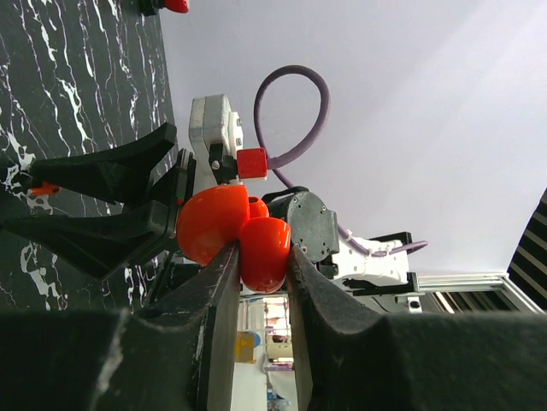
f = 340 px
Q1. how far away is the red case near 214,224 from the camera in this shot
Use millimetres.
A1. Roughly 135mm

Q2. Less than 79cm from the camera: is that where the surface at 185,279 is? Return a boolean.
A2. True

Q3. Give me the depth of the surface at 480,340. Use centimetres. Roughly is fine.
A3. Roughly 3cm

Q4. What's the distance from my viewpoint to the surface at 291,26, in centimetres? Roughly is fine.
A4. Roughly 69cm

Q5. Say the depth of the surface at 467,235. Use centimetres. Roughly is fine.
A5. Roughly 94cm

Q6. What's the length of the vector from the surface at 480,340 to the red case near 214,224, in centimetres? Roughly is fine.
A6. Roughly 11cm

